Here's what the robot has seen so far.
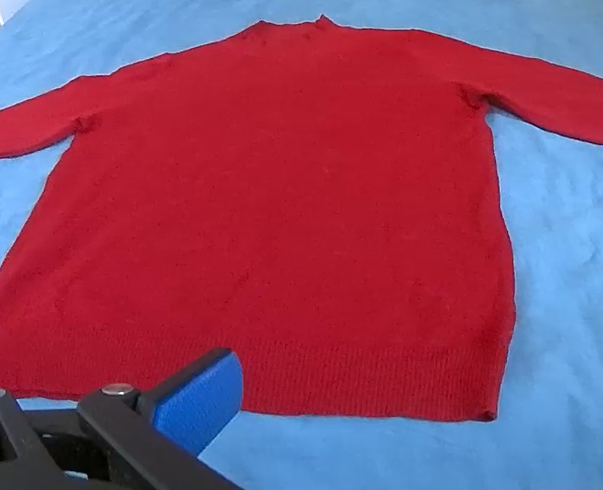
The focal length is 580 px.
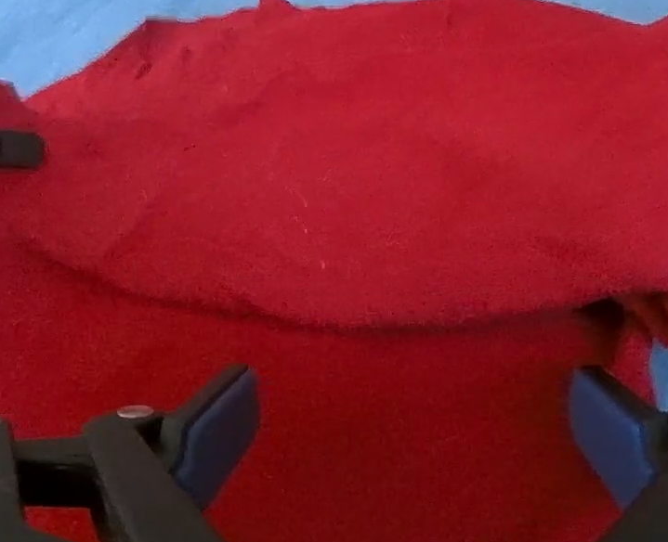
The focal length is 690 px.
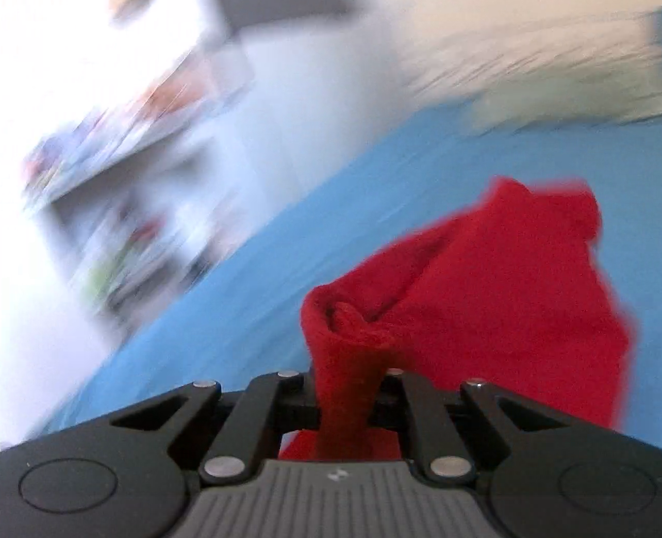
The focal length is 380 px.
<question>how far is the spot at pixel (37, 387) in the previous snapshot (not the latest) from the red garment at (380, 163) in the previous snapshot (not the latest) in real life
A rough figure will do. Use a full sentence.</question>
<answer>Taking depth into account, the red garment at (380, 163) in the previous snapshot (not the latest) and the spot at pixel (37, 387) in the previous snapshot (not the latest) are 123 mm apart.</answer>
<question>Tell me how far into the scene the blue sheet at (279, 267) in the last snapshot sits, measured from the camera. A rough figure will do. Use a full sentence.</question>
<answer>Looking through the camera, the blue sheet at (279, 267) in the last snapshot is about 594 mm away.</answer>
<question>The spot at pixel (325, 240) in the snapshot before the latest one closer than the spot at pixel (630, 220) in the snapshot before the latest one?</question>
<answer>No.</answer>
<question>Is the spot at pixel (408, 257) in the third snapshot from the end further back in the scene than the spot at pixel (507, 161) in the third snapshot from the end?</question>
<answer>No.</answer>
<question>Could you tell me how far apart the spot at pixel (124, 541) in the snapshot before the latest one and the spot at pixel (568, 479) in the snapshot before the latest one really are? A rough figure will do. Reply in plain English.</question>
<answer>Straight-line distance, the spot at pixel (124, 541) in the snapshot before the latest one to the spot at pixel (568, 479) in the snapshot before the latest one: 90 mm.</answer>
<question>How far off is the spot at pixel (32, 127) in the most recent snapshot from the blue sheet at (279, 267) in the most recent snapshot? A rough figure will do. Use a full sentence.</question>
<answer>distance from the blue sheet at (279, 267) in the most recent snapshot to the spot at pixel (32, 127) in the most recent snapshot is roughly 927 mm</answer>
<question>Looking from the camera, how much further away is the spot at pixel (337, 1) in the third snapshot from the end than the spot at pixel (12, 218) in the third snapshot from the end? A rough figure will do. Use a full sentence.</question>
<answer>From the camera, the spot at pixel (337, 1) in the third snapshot from the end is more distant than the spot at pixel (12, 218) in the third snapshot from the end by 274 mm.</answer>
